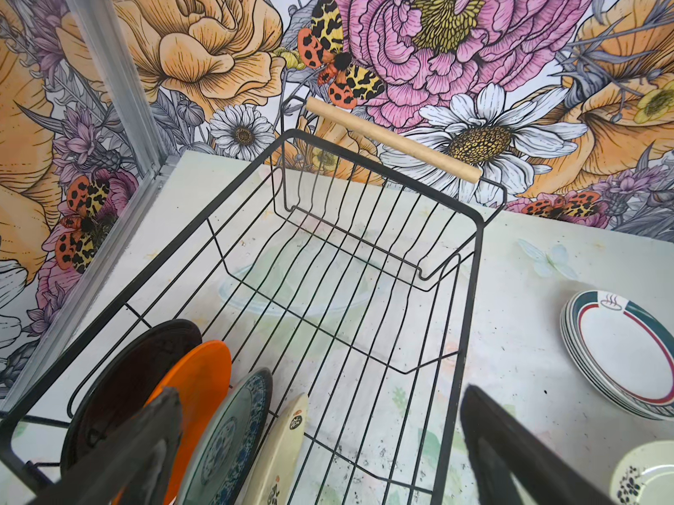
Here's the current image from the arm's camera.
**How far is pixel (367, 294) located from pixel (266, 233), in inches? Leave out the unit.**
8.0

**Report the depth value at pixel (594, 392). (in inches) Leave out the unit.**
17.9

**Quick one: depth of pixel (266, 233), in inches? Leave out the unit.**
19.8

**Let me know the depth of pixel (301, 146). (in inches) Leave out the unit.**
22.1

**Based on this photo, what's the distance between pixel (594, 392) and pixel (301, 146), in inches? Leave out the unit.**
24.2

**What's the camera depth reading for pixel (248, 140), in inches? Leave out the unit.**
21.9

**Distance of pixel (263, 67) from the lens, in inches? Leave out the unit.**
17.6

